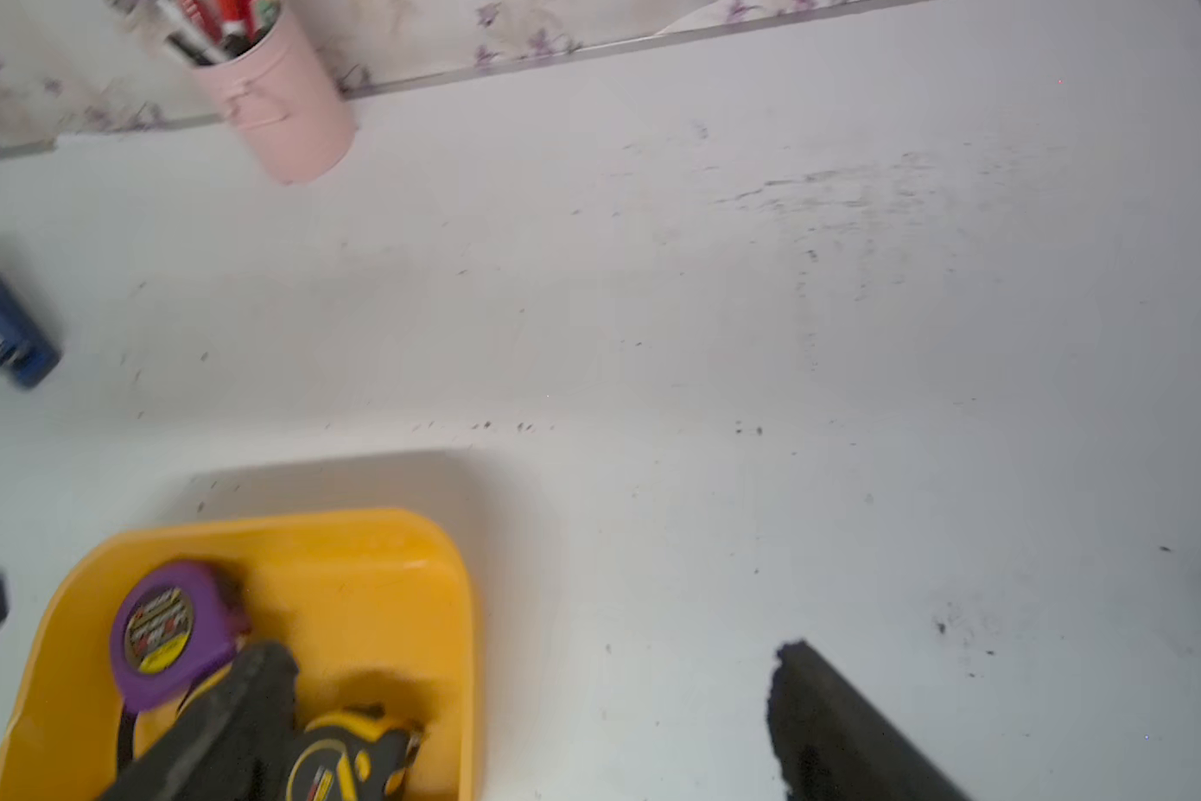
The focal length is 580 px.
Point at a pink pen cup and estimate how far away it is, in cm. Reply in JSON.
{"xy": [275, 96], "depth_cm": 45.2}
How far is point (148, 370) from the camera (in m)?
0.463
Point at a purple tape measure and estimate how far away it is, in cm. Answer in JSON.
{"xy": [182, 621], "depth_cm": 33.2}
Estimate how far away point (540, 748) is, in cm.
30.2
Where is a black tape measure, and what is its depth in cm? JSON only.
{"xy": [355, 747], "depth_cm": 28.5}
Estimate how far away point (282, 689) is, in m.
0.089
